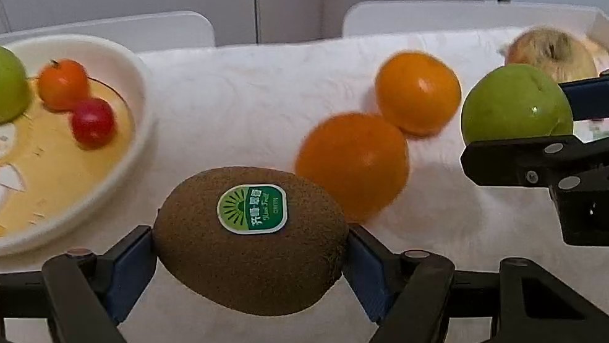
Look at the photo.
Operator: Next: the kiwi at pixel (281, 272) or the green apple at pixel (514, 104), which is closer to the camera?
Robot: kiwi
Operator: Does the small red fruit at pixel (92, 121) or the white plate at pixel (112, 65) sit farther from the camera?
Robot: white plate
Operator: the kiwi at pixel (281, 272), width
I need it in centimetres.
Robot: 5.9
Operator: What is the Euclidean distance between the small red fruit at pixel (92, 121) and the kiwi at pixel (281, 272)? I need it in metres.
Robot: 0.190
